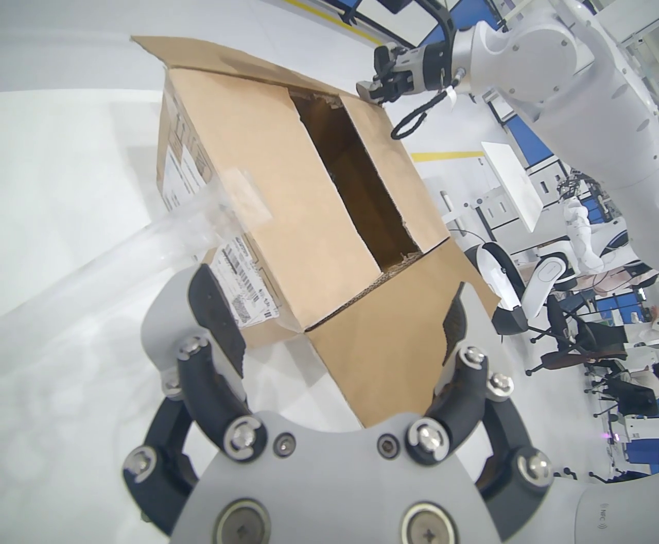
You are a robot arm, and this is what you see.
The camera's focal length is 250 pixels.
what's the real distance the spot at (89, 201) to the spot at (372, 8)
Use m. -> 3.504 m
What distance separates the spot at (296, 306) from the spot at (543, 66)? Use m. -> 0.348 m
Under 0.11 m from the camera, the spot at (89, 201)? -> No
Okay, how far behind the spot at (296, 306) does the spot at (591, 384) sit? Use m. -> 3.213 m
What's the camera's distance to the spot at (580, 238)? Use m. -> 1.304 m
